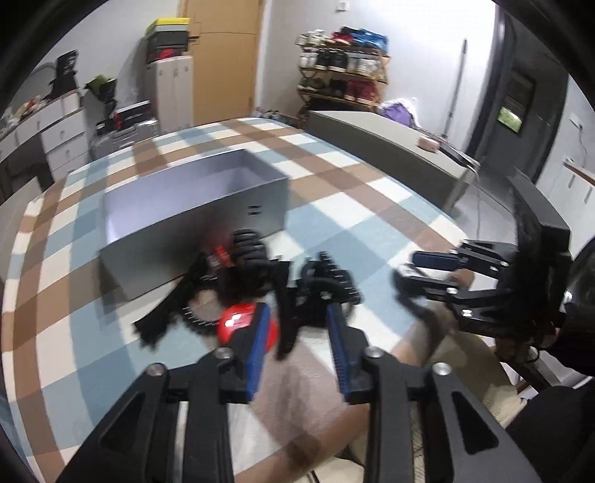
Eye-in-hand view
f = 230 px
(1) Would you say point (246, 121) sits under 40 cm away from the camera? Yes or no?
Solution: no
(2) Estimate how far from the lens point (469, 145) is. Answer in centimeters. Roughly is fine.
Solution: 146 cm
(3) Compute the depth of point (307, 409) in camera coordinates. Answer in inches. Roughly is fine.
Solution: 5 in
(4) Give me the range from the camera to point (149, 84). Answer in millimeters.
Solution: 1055 mm
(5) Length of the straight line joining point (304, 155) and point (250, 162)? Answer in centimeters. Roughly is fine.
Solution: 19 cm
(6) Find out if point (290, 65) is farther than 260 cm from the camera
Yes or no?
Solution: no
